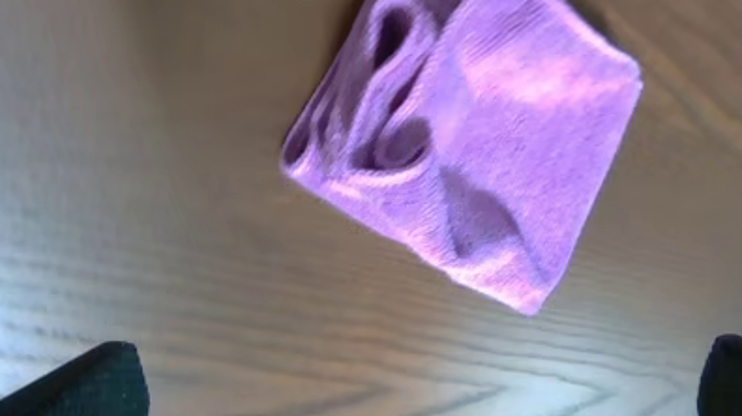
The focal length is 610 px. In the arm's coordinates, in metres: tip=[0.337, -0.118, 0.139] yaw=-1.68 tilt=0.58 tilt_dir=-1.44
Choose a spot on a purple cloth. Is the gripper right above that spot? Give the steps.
Purple cloth: at (454, 139)
Spot straight below the gripper: (179, 132)
Gap right in the image ≈ 0.088 m
Gap up in the image ≈ -0.004 m
Image right, in the arm's axes = (cos(yaw), sin(yaw)) = (cos(-1.68), sin(-1.68)) = (-0.109, -0.994)
Image up, in the arm's axes = (-sin(yaw), cos(yaw)) = (0.994, -0.109)
Move = gap right × image right + gap up × image up = 0.088 × (-0.109, -0.994) + (-0.004) × (0.994, -0.109) = (-0.014, -0.087) m
New position = tip + move = (0.337, -0.118) + (-0.014, -0.087) = (0.323, -0.205) m
Distance to move = √((-0.014)² + (-0.087)²) = 0.088 m
Lined up (within 0.02 m)? 0.088 ≥ 0.02, so no
